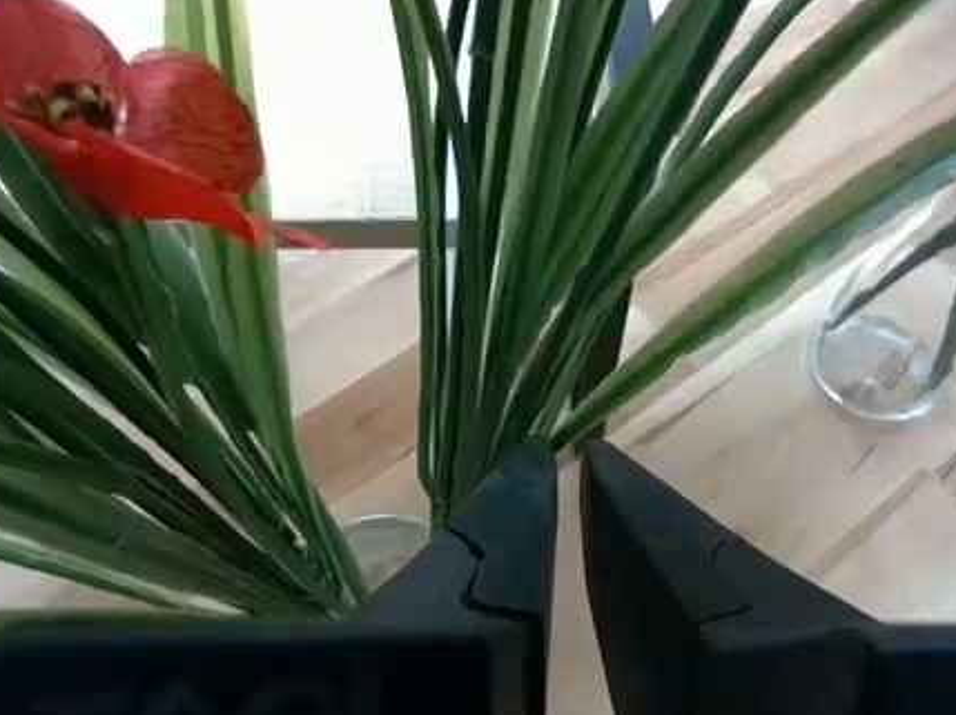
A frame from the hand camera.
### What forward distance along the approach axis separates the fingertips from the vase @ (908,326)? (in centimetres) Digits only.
21.8

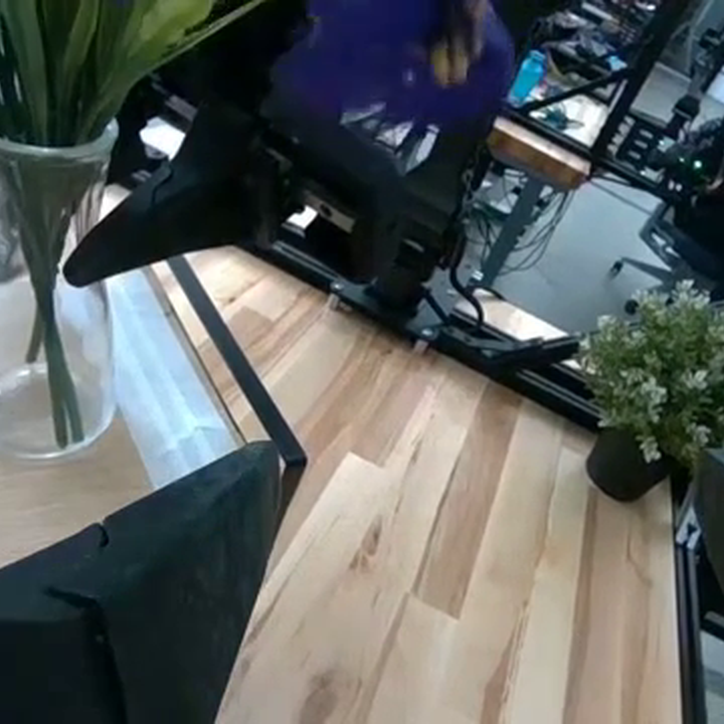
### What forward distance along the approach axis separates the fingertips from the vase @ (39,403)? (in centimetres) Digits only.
14.5

